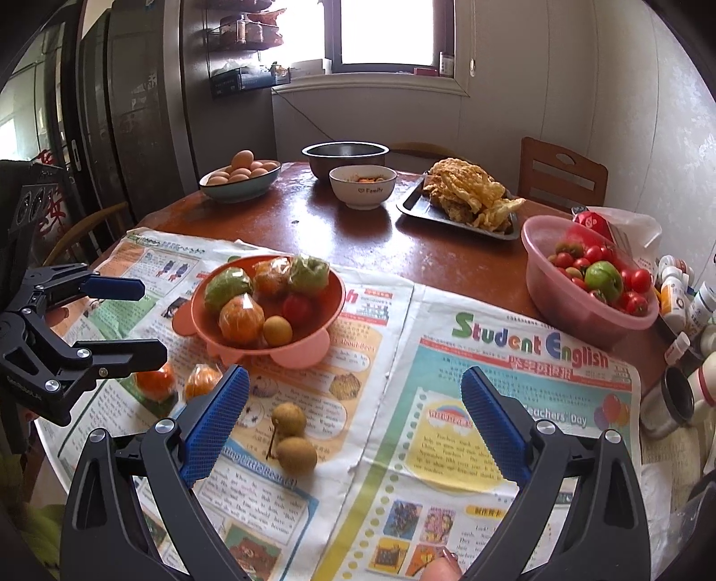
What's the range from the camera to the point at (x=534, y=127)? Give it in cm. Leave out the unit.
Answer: 84.8
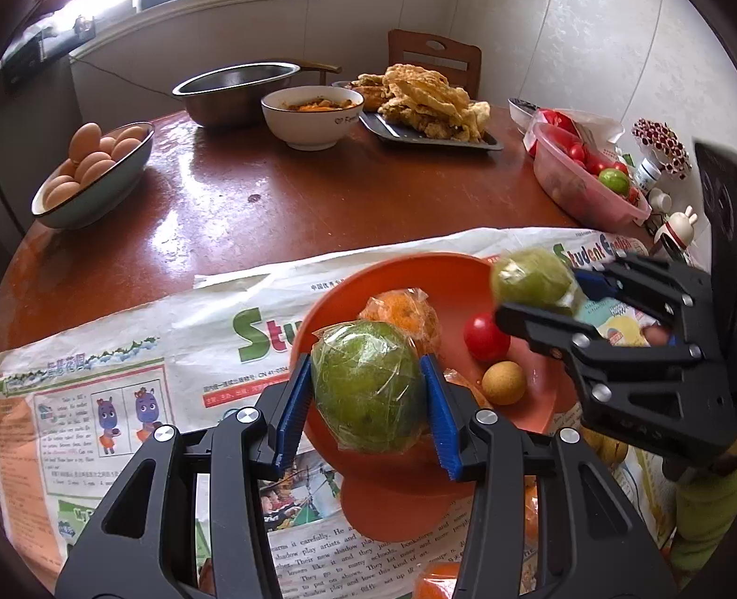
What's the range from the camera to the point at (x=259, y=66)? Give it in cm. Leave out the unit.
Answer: 33.3
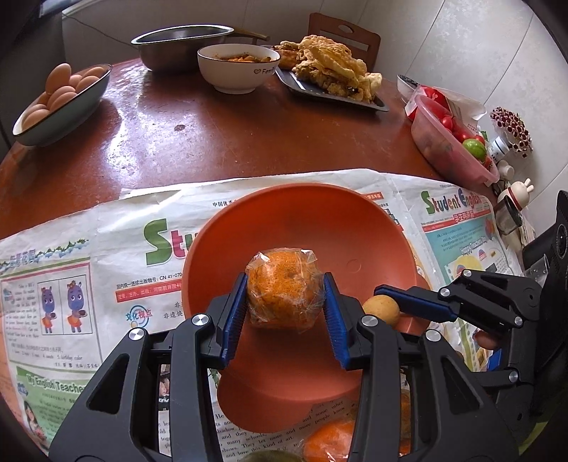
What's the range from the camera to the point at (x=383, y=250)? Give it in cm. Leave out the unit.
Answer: 15.8
